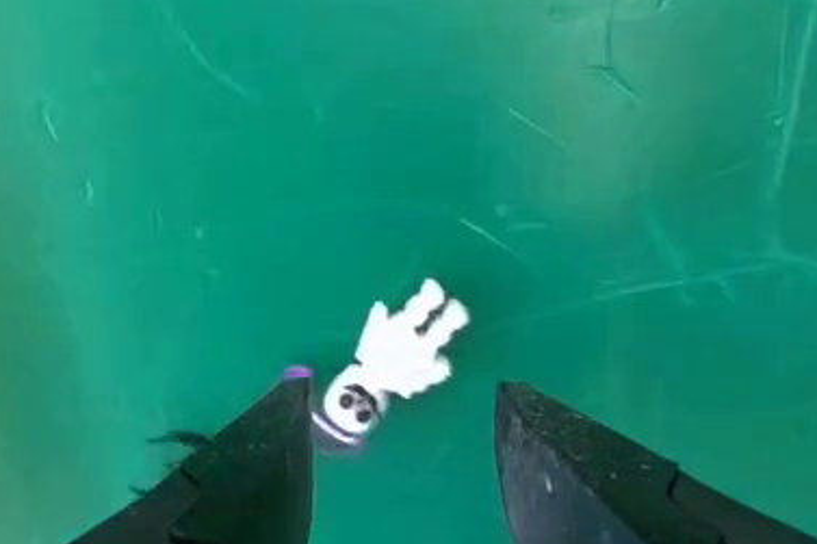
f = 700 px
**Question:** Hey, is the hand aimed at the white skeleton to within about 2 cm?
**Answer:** Yes.

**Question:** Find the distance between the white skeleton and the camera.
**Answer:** Roughly 14.4 cm.

